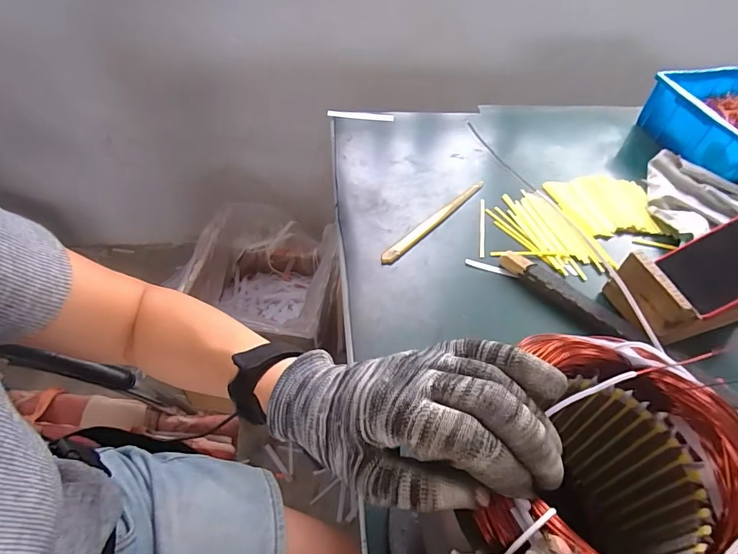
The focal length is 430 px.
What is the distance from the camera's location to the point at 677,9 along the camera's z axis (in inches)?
44.99

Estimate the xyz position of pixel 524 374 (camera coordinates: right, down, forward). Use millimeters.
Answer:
(76, 48, 211)

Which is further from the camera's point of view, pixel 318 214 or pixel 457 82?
pixel 318 214

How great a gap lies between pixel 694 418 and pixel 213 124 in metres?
1.125

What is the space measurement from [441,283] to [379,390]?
0.305 metres

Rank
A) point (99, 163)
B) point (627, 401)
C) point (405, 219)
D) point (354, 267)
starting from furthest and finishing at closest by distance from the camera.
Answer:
point (99, 163), point (405, 219), point (354, 267), point (627, 401)

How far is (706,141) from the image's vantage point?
2.083 ft

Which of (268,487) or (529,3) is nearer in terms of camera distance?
(268,487)

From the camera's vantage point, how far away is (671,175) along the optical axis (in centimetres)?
63.3

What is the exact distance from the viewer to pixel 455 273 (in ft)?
1.654

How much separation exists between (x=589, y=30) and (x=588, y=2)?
8.9 centimetres

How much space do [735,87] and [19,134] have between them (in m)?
1.553

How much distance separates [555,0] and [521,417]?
50.01 inches

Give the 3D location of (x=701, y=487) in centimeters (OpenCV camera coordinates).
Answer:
(17.4, 11.0, 22.6)

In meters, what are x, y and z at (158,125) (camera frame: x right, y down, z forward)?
(-0.526, -0.380, 1.081)

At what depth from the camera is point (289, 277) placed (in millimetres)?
1145

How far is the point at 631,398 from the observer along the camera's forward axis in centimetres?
25.7

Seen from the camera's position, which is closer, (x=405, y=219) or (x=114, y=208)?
(x=405, y=219)

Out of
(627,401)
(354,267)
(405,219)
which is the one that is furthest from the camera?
(405,219)

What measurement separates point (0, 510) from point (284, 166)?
1.090 metres

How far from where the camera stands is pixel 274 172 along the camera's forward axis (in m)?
1.216

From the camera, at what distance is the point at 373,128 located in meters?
0.692

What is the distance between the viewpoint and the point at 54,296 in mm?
278
